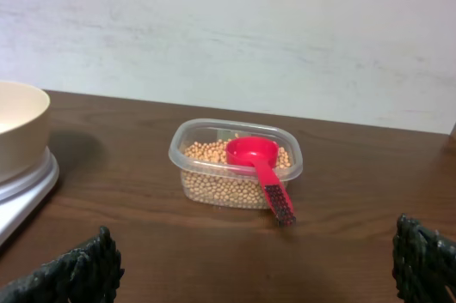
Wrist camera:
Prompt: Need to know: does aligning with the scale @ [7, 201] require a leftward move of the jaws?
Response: Yes

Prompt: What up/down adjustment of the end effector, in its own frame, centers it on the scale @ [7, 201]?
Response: You'd move 9.0 centimetres down.

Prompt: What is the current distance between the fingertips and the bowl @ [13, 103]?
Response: That's about 38.8 centimetres.

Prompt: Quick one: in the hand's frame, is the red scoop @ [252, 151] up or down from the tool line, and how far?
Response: Shift 7.5 centimetres down.

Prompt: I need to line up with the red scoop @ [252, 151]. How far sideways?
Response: I'd say 0.3 centimetres right.

